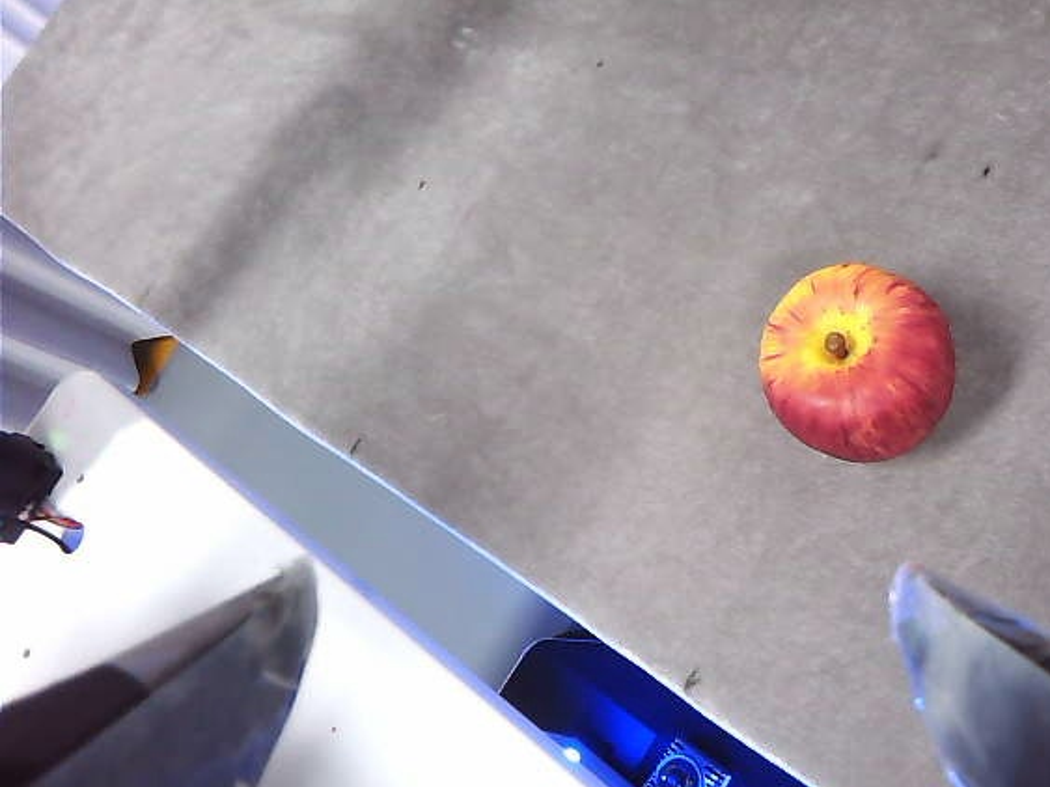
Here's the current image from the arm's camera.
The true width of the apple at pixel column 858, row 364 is 2.6 inches.
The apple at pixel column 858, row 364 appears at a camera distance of 11.6 inches.
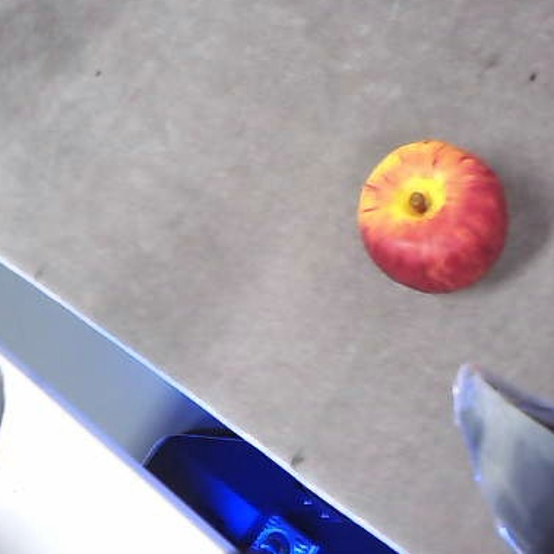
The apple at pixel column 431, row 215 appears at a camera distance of 11.9 inches.
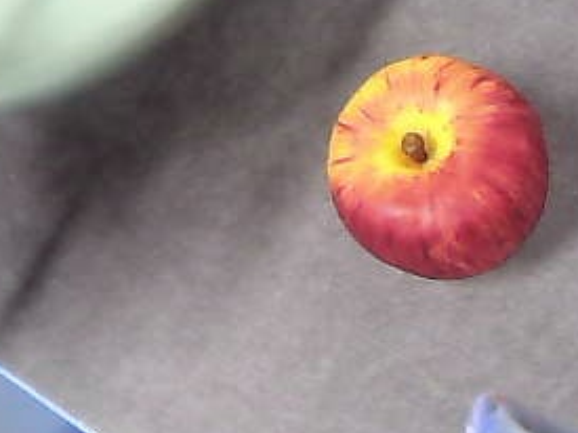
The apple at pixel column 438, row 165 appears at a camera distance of 11.6 inches.
